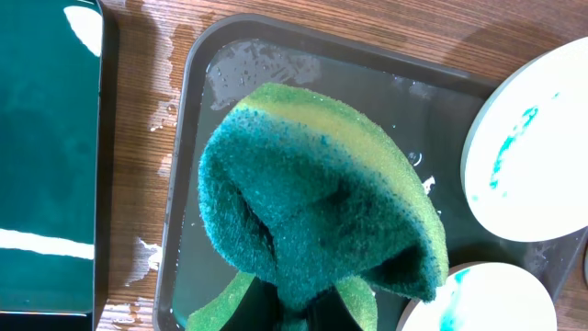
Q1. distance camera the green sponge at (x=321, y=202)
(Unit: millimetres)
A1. ~73 millimetres

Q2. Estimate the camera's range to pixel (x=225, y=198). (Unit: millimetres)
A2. ~76 millimetres

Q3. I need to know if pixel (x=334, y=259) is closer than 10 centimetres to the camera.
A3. yes

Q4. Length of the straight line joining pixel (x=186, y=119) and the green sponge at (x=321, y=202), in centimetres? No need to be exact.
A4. ~18 centimetres

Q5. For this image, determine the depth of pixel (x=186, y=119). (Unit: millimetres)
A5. ~227 millimetres

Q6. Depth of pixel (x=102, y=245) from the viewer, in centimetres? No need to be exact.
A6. ~24 centimetres

